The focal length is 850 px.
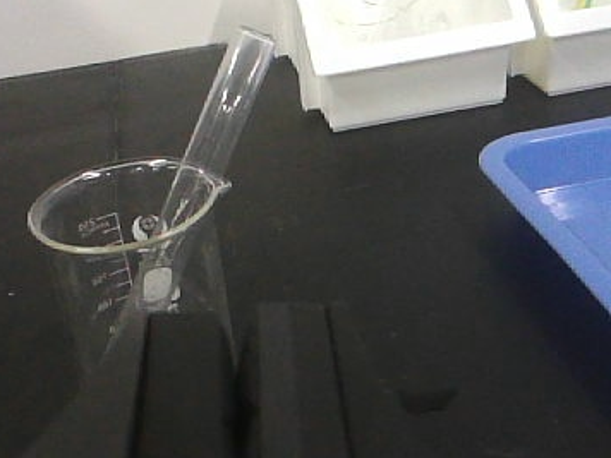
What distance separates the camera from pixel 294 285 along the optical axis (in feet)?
1.463

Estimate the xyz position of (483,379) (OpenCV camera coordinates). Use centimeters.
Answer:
(7.4, 6.3, 37.3)

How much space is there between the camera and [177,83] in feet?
2.397

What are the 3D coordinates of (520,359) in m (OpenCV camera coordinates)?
(0.092, 0.056, 0.383)

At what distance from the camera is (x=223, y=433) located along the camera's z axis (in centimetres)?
8.9

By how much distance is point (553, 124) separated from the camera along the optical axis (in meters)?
0.585

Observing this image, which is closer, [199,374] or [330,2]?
[199,374]

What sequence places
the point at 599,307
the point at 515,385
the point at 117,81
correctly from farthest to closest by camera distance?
the point at 117,81, the point at 599,307, the point at 515,385

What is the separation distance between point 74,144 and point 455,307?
1.128 feet

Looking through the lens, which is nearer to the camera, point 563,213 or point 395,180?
point 563,213

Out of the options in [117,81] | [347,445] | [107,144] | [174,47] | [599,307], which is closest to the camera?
[347,445]

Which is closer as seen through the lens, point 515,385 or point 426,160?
point 515,385

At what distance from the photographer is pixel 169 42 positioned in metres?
0.813

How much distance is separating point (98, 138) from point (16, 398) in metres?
0.293

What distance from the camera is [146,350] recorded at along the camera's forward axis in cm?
10.1

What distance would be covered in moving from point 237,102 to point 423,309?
14.6cm

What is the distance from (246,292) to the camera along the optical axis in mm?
443

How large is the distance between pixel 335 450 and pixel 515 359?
31.1 centimetres

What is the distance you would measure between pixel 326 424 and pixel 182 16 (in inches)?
29.85

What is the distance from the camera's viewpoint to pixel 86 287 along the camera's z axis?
0.315 m

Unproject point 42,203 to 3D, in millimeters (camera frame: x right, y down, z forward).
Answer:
(-109, -10, 345)

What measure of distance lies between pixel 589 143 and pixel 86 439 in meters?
0.457

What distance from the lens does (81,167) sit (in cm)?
59.9
